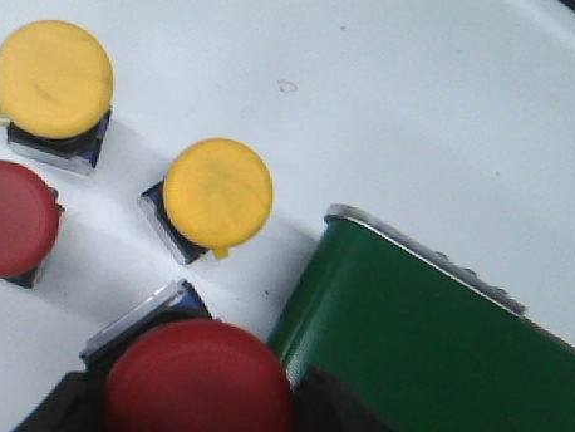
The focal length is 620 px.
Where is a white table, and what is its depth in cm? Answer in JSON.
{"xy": [399, 101], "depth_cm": 30.8}
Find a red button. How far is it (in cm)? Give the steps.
Pixel: (195, 417)
Edges: (103, 421), (291, 421)
Size in the image = 291 - 103 = 188 px
Real size ≈ 3.4 cm
Distance = focal length × real size / size in the image = 620 × 3.4 / 188 = 11.2 cm
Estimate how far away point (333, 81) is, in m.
0.30
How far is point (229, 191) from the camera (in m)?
0.21
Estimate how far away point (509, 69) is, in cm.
32.0
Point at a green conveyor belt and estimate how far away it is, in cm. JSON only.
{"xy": [437, 402], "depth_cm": 23.0}
